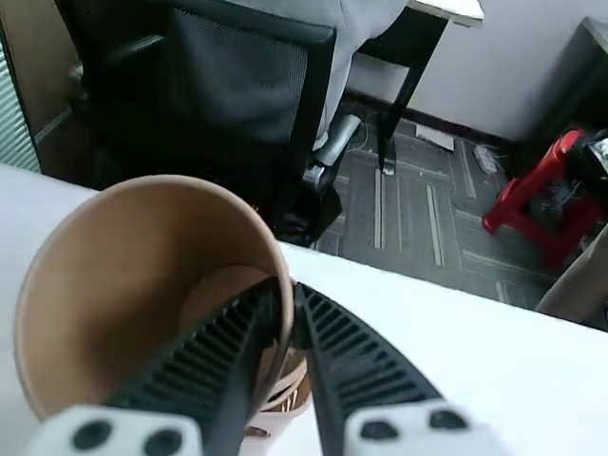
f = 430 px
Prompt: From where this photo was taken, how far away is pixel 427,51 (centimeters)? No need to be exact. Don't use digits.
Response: one hundred seventy centimetres

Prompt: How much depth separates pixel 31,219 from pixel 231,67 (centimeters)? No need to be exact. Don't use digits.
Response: nineteen centimetres

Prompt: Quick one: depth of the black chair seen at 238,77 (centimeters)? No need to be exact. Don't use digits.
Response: sixty-three centimetres

